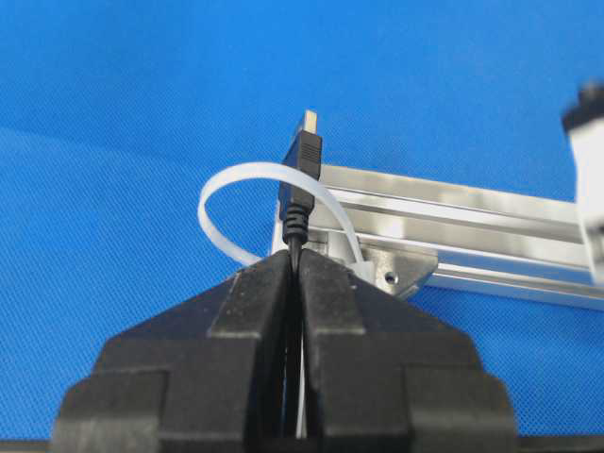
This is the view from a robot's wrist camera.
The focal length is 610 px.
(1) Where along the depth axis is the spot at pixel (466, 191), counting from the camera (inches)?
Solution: 8.8
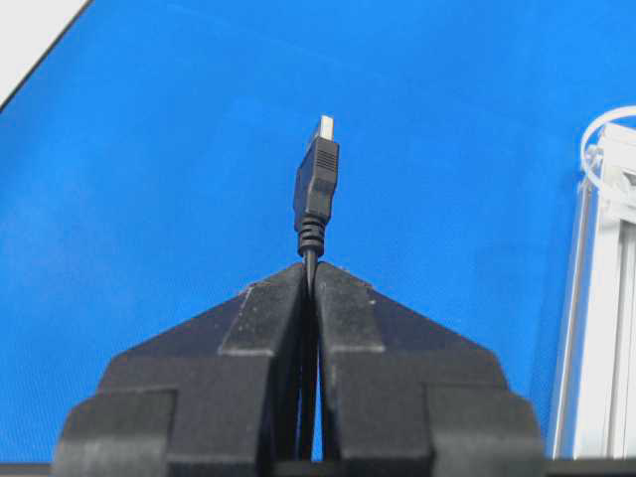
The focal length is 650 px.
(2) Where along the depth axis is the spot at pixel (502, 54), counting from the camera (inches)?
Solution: 15.4
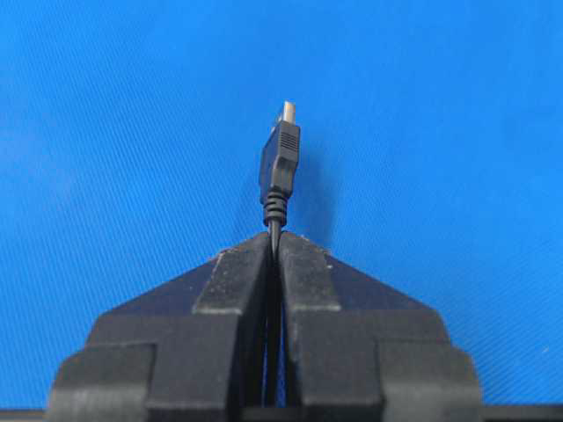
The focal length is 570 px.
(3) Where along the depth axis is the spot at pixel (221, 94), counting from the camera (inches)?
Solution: 8.7
